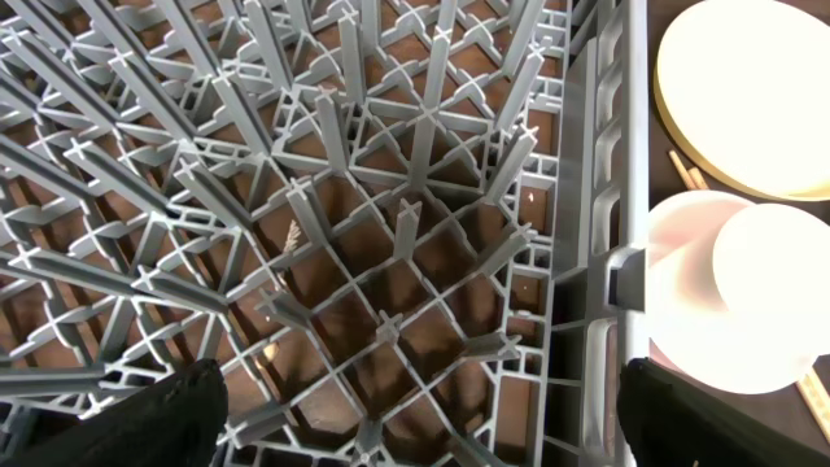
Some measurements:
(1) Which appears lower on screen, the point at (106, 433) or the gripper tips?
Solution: The point at (106, 433).
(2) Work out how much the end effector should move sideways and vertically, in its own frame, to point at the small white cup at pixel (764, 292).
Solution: Right 6.6 in, down 1.6 in.
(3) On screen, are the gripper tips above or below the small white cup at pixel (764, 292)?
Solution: Below.
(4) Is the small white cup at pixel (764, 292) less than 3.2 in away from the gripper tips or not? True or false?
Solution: False.
